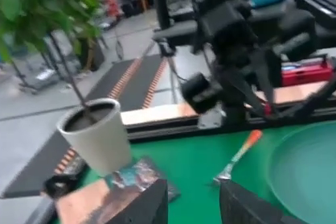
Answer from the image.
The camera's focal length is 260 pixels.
**What's the distance between the gripper's fingertips and the pale fork @ (234, 160)? Answer in a sentence.**
Distance is 43.4 cm.

